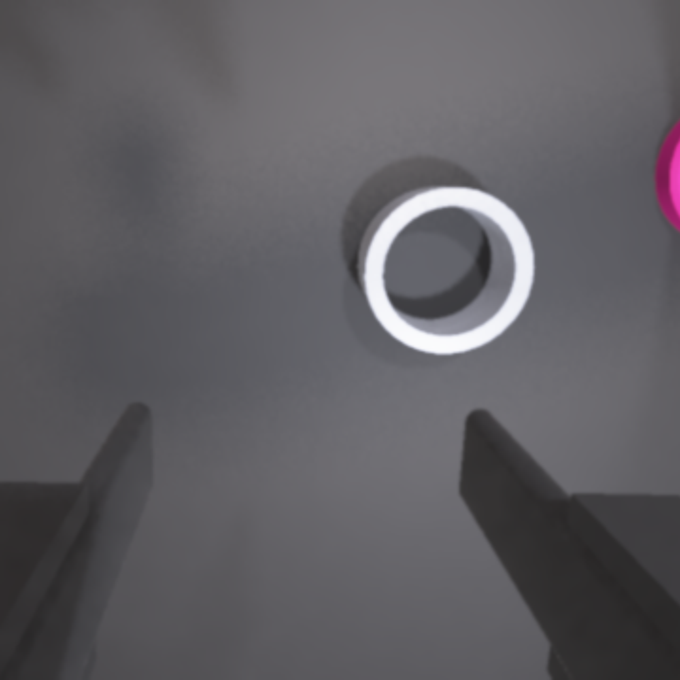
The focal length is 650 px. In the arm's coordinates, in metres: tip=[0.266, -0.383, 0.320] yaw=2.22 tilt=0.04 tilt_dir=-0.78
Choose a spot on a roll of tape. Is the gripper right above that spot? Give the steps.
Roll of tape: at (492, 297)
Going straight down, the gripper lands at: (300, 276)
Error right in the image: about 0.117 m
Error up in the image: about -0.007 m
Image right, in the arm's axes = (cos(yaw), sin(yaw)) = (cos(2.22), sin(2.22)) = (-0.605, 0.797)
Image up, in the arm's axes = (-sin(yaw), cos(yaw)) = (-0.797, -0.605)
Move = error right * image right + error up * image up = 0.117 * (-0.605, 0.797) + (-0.007) * (-0.797, -0.605) = (-0.065, 0.097) m
New position = tip + move = (0.266, -0.383) + (-0.065, 0.097) = (0.201, -0.286) m
Distance to move = sqrt((-0.065)^2 + 0.097^2) = 0.117 m
Lined up (within 0.02 m)? 0.117 >= 0.02, so no
